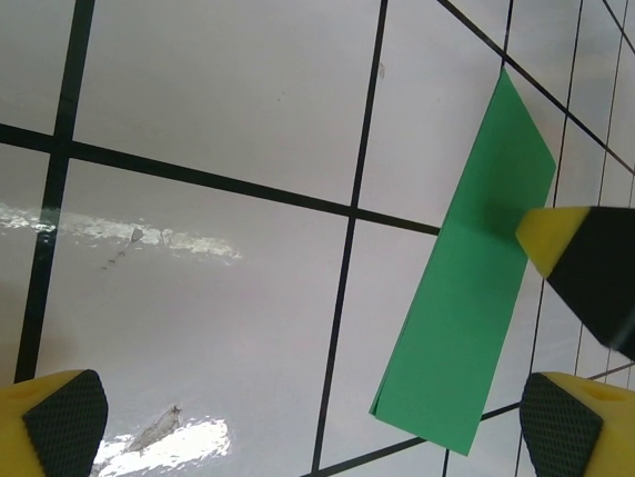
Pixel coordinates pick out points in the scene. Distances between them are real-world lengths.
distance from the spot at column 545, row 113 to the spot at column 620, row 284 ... 15 centimetres.
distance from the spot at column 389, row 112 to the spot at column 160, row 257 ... 11 centimetres.
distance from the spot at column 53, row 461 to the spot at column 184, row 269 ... 6 centimetres.
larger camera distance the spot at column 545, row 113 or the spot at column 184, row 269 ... The spot at column 545, row 113.
